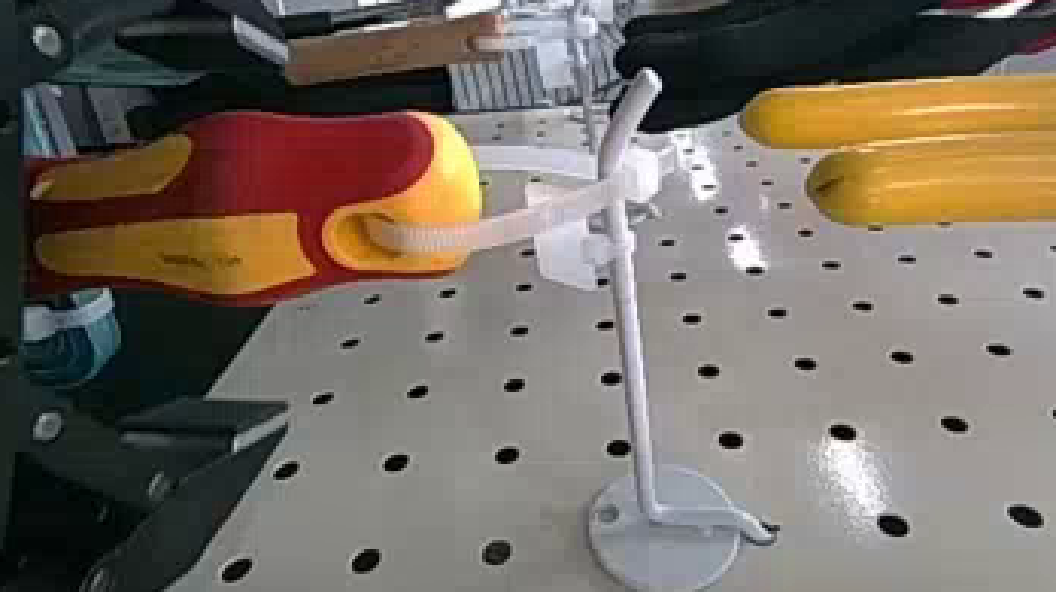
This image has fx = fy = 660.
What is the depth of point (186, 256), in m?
0.10
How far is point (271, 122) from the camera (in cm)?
10.1
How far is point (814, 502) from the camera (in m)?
0.15
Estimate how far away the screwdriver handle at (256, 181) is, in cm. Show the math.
True span ≈ 2.9 cm
Endpoints: (256, 113), (256, 302)
Span in the image = 302 - 113 = 189 px
Distance from the camera = focal length * true span / span in the image = 660 * 2.9 / 189 = 10.1 cm
